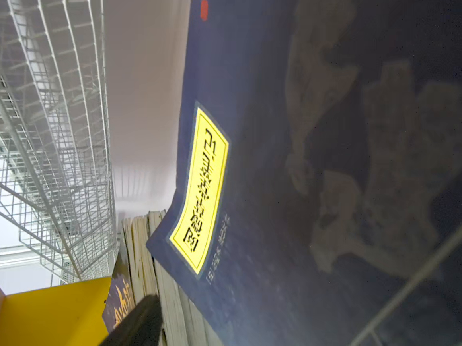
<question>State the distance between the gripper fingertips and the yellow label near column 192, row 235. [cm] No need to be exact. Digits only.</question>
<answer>8</answer>
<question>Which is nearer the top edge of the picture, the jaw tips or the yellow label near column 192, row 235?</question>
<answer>the yellow label near column 192, row 235</answer>
